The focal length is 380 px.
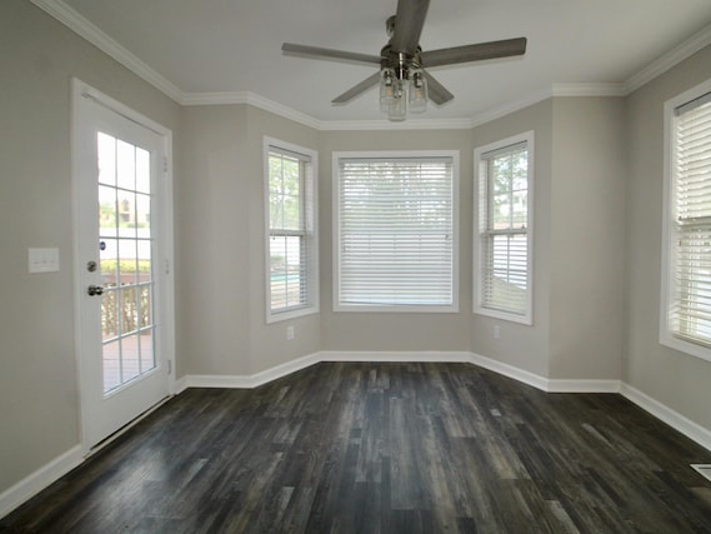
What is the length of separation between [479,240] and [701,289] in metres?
1.83

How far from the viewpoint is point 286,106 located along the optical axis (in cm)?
365

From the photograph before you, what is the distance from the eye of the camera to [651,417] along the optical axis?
279 cm

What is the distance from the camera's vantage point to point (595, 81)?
10.2 feet

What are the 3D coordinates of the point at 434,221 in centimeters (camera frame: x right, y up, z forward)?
(85, 48, 412)

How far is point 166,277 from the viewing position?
10.6 feet

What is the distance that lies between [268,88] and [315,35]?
0.94 meters

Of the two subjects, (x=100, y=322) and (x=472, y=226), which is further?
(x=472, y=226)

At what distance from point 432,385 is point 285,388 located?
1.32 metres

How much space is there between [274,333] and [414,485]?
2066 millimetres

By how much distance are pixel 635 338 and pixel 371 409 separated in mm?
2204

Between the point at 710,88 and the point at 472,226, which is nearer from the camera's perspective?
the point at 710,88

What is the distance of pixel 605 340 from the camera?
326 centimetres

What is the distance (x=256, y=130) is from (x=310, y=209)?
3.10 ft

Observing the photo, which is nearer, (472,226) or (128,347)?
(128,347)

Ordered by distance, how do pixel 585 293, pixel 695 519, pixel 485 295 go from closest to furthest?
pixel 695 519
pixel 585 293
pixel 485 295

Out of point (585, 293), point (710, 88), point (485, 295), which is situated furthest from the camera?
point (485, 295)

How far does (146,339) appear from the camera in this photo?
9.83ft

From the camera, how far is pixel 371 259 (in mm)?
4205

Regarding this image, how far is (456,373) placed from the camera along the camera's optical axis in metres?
3.75

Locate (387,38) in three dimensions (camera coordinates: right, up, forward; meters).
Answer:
(0.21, 1.45, 2.44)

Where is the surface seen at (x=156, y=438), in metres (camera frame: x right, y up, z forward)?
(-1.31, -1.13, 2.56)

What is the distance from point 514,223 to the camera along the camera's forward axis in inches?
143
